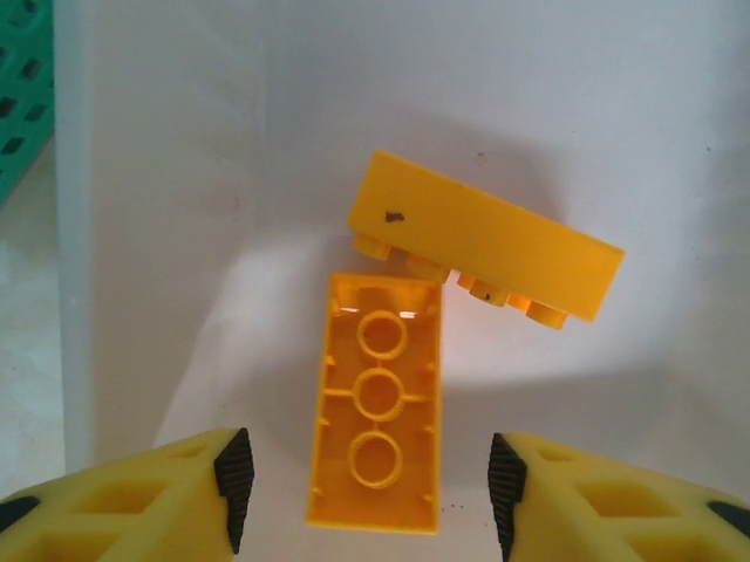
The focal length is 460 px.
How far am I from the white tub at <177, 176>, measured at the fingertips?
7 cm.
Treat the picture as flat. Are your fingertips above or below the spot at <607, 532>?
Above.
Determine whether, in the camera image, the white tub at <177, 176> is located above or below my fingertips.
Above.
